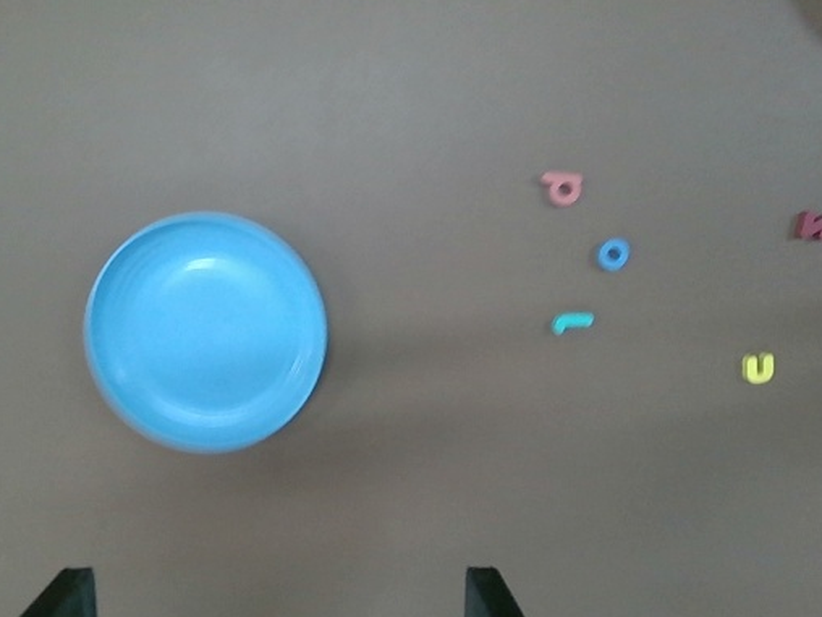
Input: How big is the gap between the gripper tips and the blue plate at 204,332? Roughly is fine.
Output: 39 centimeters
